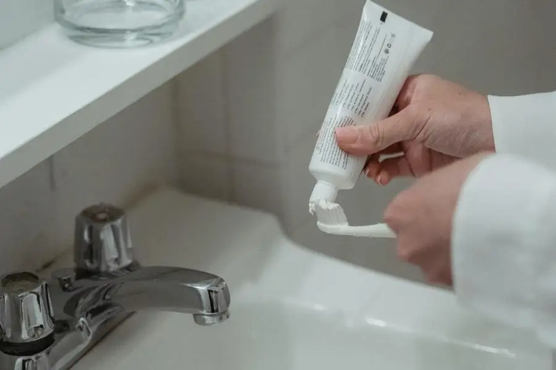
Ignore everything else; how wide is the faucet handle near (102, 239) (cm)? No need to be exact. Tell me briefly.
The faucet handle near (102, 239) is approximately 4 cm in width.

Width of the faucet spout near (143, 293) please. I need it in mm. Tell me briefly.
The faucet spout near (143, 293) is roughly 30 mm across.

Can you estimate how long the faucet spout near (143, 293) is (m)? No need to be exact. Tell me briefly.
Lengthwise, the faucet spout near (143, 293) comes in at around 0.12 m.

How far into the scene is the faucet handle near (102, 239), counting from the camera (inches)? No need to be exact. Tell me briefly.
The depth of the faucet handle near (102, 239) is 37 in.

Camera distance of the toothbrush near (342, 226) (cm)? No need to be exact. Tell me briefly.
Relative to the camera, the toothbrush near (342, 226) sits at a depth of 94 cm.

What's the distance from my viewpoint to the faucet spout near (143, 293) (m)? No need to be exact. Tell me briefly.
The faucet spout near (143, 293) appears at a camera distance of 0.92 m.

